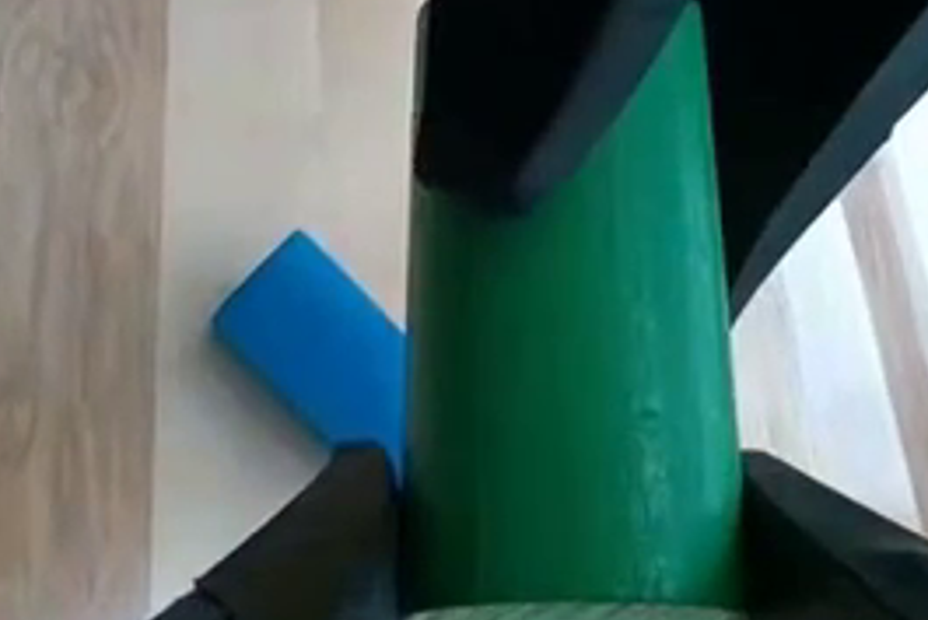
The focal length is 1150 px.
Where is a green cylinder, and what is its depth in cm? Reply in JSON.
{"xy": [569, 537], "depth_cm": 8.6}
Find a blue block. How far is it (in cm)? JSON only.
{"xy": [306, 327], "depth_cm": 24.9}
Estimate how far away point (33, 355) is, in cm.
23.8
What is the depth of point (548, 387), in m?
0.090
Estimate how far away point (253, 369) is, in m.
0.256
